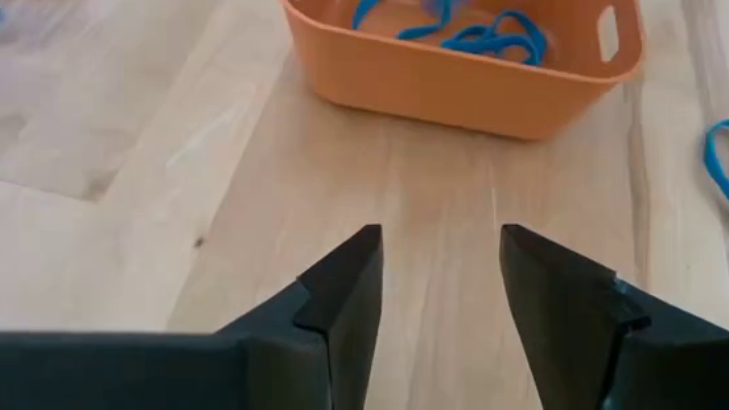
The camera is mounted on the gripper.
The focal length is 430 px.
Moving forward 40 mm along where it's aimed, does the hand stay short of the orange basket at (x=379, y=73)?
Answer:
Yes.
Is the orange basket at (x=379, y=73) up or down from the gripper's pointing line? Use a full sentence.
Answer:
In the end effector's frame, pointing straight at the orange basket at (x=379, y=73) requires the gripper to move up.
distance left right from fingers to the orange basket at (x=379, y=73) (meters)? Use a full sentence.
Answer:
With respect to the gripper tips, the lateral displacement of the orange basket at (x=379, y=73) is 0.020 m to the left.
